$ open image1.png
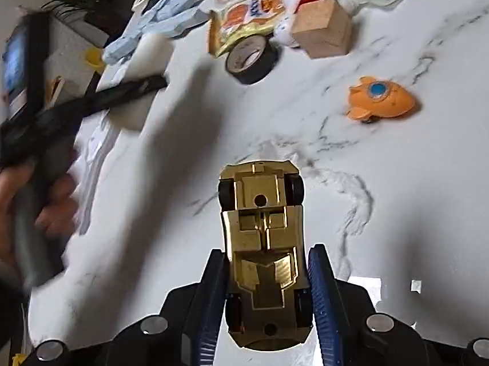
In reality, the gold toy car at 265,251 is 2.4 cm wide.
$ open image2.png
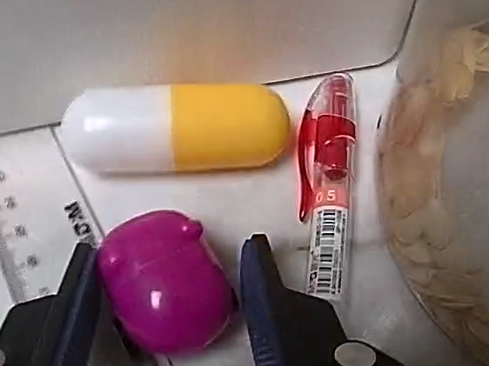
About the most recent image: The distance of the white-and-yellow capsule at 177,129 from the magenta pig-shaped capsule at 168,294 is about 4.1 cm.
